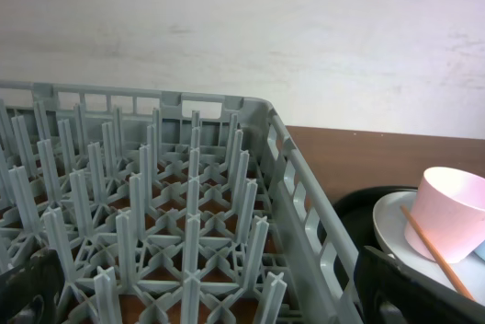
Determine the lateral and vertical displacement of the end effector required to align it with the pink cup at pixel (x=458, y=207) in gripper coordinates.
right by 23.4cm, down by 9.1cm

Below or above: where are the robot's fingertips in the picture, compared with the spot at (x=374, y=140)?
below

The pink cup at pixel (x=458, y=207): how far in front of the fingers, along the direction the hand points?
approximately 16.0cm

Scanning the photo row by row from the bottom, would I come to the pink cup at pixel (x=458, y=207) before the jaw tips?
no

